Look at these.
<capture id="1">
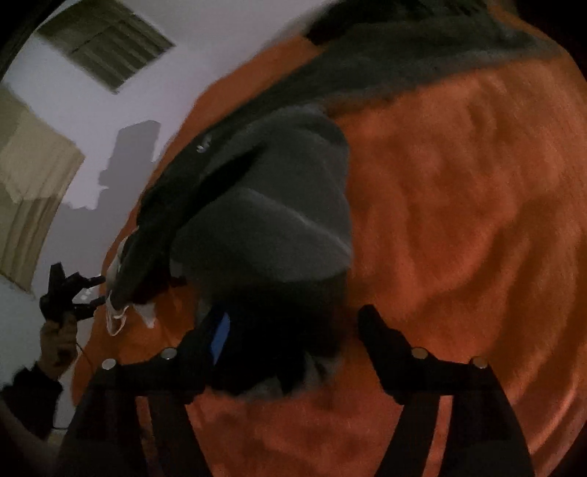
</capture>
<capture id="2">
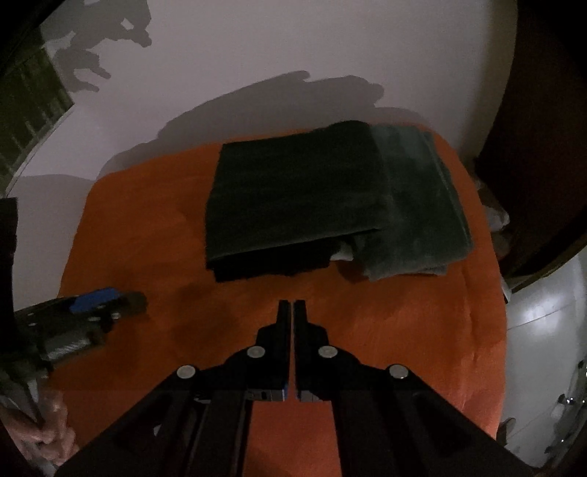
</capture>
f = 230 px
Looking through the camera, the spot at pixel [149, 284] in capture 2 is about 18.6 inches away.
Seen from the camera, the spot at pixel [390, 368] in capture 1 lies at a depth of 2.7 inches.
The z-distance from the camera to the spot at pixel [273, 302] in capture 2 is 17.0 inches.
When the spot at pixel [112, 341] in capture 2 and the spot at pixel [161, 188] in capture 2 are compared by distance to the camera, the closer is the spot at pixel [112, 341] in capture 2.
